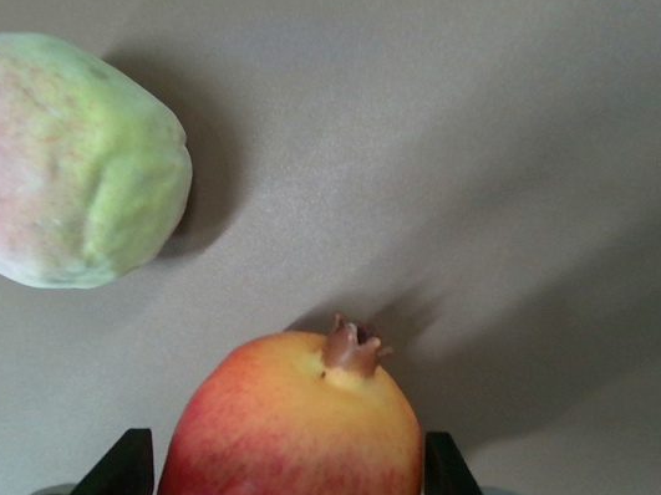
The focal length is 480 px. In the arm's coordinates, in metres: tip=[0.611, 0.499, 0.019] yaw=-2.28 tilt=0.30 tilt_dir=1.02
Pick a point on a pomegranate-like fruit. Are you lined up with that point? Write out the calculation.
Pomegranate-like fruit: at (293, 459)
Going straight down, the gripper lands at: (293, 443)
Gap right in the image: about 0.015 m
Gap up in the image: about 0.021 m (measured parallel to the ground, though from here the point appears below the landing spot)
Image right, in the arm's axes = (cos(yaw), sin(yaw)) = (cos(-2.28), sin(-2.28)) = (-0.651, -0.759)
Image up, in the arm's axes = (-sin(yaw), cos(yaw)) = (0.759, -0.651)
Move = gap right * image right + gap up * image up = 0.015 * (-0.651, -0.759) + 0.021 * (0.759, -0.651) = (0.006, -0.025) m
Target = tip + move = (0.611, 0.499) + (0.006, -0.025) = (0.617, 0.474) m
Length of the move = sqrt(0.006^2 + (-0.025)^2) = 0.026 m
Lined up (within 0.02 m)? 0.026 >= 0.02, so no
